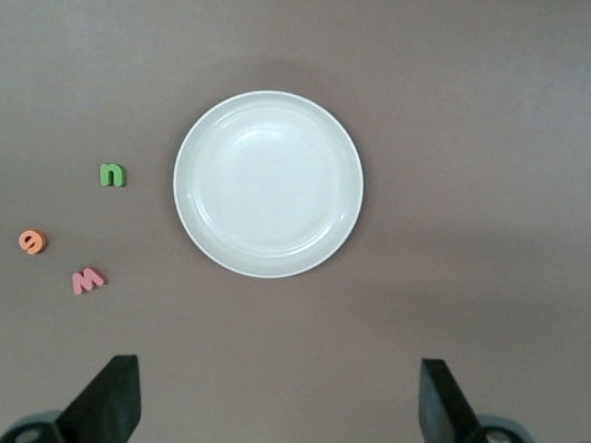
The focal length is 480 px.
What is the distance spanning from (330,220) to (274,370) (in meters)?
0.194

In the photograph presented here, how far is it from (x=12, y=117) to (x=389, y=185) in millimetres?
414

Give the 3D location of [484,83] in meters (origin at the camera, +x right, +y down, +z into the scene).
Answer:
(0.202, -0.148, 0.495)

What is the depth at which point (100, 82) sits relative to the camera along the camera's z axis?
19.95 inches

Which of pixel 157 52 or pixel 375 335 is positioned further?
pixel 375 335

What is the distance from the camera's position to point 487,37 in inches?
19.11

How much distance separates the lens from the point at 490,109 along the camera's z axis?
0.501 meters

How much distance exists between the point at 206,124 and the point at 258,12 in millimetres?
128

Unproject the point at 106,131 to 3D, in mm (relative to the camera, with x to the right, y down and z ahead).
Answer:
(-203, -98, 517)

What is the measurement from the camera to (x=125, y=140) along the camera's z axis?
51.9 cm

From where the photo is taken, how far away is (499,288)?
1.779 ft

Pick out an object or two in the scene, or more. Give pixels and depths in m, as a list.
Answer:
- beige plate (268,183): 0.518 m

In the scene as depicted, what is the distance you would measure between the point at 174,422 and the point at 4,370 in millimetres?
208

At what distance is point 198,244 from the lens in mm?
519

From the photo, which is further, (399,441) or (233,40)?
(399,441)

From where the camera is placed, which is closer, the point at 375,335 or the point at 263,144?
the point at 263,144

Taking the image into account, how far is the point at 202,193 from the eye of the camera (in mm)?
519

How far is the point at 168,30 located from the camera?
0.493 meters
